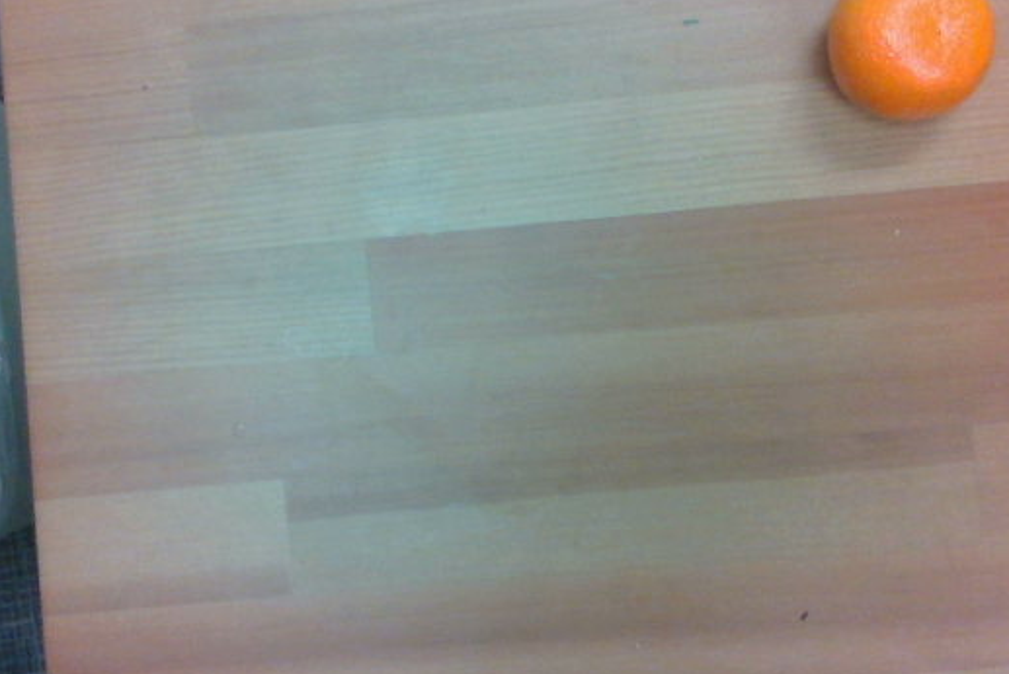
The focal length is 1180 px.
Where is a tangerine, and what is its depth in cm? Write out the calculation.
Location: (912, 38)
Edge pixels: (837, 2), (984, 75)
Span in the image = √((984 − 837)² + (75 − 2)²) = 164 px
Physical span ≈ 5.3 cm
Depth = focal length × physical span ÷ span in the image = 1180 × 5.3 ÷ 164 = 38.1 cm
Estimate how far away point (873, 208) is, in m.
0.428
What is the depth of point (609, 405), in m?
0.428
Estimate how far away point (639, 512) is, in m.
0.426
